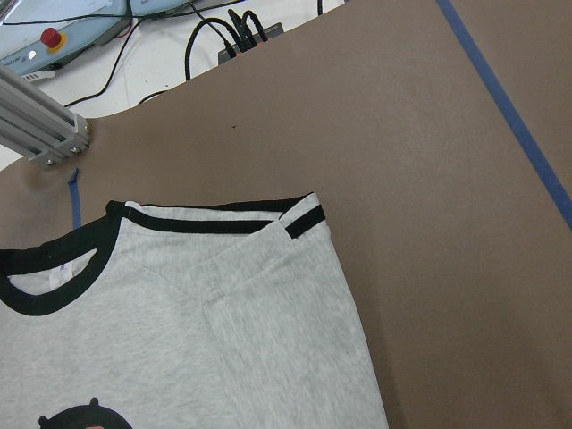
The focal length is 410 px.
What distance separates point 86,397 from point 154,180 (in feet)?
0.655

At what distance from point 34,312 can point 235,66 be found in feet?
1.018

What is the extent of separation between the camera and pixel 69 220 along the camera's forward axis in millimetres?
422

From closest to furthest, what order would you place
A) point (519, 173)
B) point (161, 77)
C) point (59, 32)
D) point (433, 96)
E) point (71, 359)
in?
point (519, 173) → point (433, 96) → point (71, 359) → point (161, 77) → point (59, 32)

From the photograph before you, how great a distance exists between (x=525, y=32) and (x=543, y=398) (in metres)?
0.274

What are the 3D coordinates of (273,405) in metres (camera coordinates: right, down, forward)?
(-0.010, 0.139, 0.299)

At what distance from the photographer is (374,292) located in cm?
30.6

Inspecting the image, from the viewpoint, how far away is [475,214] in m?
0.300

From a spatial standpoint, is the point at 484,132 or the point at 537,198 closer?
the point at 537,198

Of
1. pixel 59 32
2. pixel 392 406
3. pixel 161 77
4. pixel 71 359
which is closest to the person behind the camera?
pixel 392 406

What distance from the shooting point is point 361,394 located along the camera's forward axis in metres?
0.282

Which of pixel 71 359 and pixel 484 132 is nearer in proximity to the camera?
pixel 484 132

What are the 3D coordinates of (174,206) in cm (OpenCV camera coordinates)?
(-10.4, -0.6, 38.1)

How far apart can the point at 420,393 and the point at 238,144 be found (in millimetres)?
255

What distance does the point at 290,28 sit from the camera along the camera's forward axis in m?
0.539

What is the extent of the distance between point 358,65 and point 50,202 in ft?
1.130

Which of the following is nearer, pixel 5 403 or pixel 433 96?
pixel 433 96

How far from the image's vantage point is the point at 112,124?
444 mm

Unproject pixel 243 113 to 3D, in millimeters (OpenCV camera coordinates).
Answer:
(-42, -96, 398)

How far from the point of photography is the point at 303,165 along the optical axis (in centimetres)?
35.9

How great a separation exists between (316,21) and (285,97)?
0.285ft

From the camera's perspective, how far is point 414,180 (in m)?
0.323

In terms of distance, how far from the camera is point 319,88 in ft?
1.244
